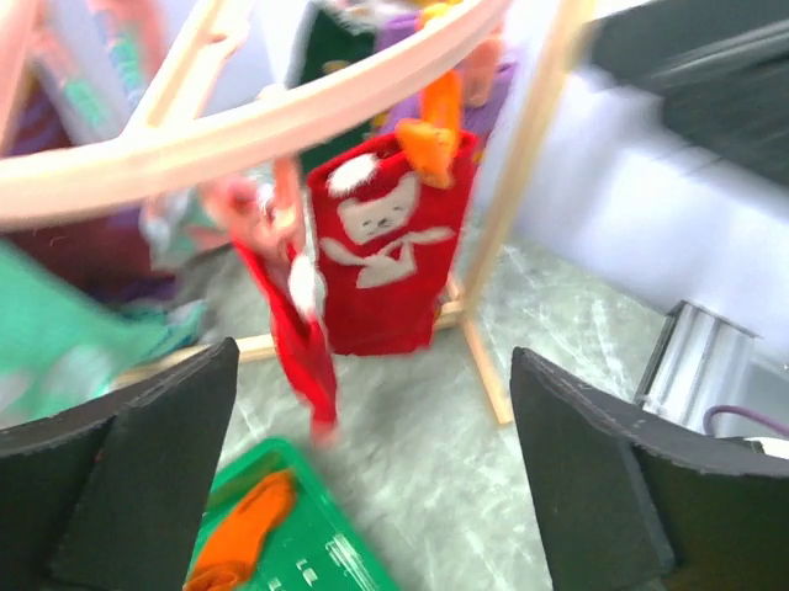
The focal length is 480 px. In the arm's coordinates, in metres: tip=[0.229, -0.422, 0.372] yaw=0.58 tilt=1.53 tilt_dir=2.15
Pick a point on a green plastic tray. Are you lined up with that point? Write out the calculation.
Green plastic tray: at (316, 548)
Going straight down, the gripper lands at: (347, 545)
Offset right in the picture ~ -0.027 m
Offset up in the picture ~ 0.003 m
Picture right, in the arm's axes = (cos(yaw), sin(yaw)) = (cos(0.58), sin(0.58)) = (0.836, 0.548)
Picture up, in the arm's axes = (-sin(yaw), cos(yaw)) = (-0.548, 0.836)
Move = offset right * picture right + offset up * picture up = -0.027 * (0.836, 0.548) + 0.003 * (-0.548, 0.836) = (-0.024, -0.012) m
Goal = tip + move = (0.229, -0.422) + (-0.024, -0.012) = (0.205, -0.434) m
Length of the move = sqrt((-0.024)**2 + (-0.012)**2) = 0.027 m
Lined up (within 0.02 m)? 0.027 >= 0.02, so no
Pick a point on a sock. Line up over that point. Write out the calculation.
Sock: at (226, 565)
Going straight down, the gripper lands at: (347, 545)
Offset right in the picture ~ -0.099 m
Offset up in the picture ~ -0.015 m
Picture right, in the arm's axes = (cos(yaw), sin(yaw)) = (cos(0.58), sin(0.58)) = (0.836, 0.548)
Picture up, in the arm's axes = (-sin(yaw), cos(yaw)) = (-0.548, 0.836)
Move = offset right * picture right + offset up * picture up = -0.099 * (0.836, 0.548) + (-0.015) * (-0.548, 0.836) = (-0.075, -0.067) m
Goal = tip + move = (0.229, -0.422) + (-0.075, -0.067) = (0.154, -0.489) m
Length of the move = sqrt((-0.075)**2 + (-0.067)**2) = 0.101 m
Already lined up (within 0.02 m)? 0.101 >= 0.02, so no
